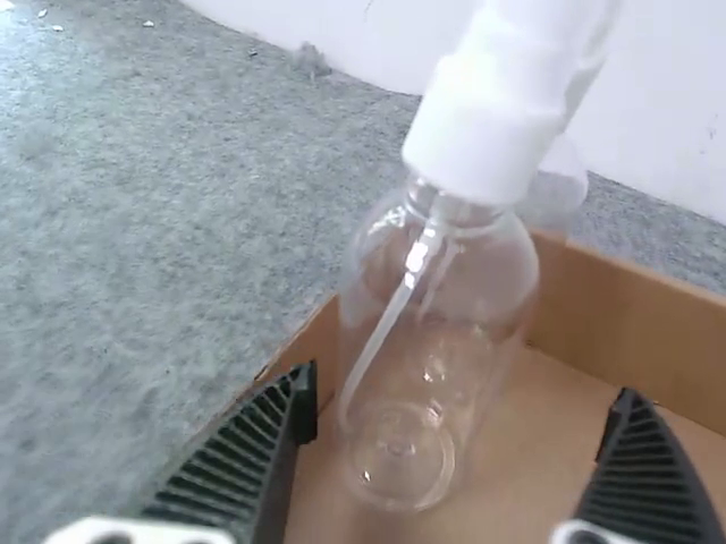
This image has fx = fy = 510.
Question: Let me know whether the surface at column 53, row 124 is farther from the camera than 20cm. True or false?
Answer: true

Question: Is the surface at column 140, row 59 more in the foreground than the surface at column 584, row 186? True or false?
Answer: false

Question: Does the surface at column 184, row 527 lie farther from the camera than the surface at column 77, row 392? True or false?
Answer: false

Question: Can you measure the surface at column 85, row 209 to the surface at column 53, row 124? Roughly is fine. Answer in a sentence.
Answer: The estimated distance from the surface at column 53, row 124 to the surface at column 85, row 209 is 10cm.

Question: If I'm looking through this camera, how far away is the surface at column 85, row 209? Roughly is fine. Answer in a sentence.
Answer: Relative to the camera, the surface at column 85, row 209 sits at a depth of 25cm.

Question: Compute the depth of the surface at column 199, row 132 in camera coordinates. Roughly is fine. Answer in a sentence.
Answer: The distance between the lens and the surface at column 199, row 132 is 31cm.

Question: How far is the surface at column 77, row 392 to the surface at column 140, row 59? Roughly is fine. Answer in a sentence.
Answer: The distance of the surface at column 77, row 392 from the surface at column 140, row 59 is about 30cm.

